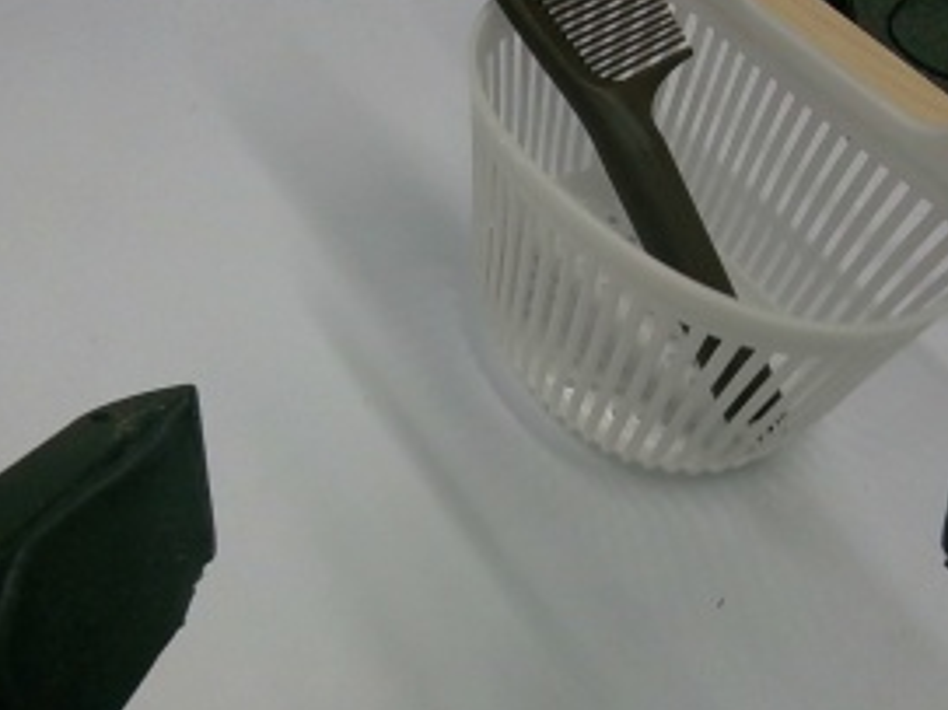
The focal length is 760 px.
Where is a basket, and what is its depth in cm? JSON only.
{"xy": [687, 375], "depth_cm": 18.5}
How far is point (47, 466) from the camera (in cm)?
6.7
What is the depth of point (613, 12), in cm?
21.2
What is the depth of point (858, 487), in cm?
24.1
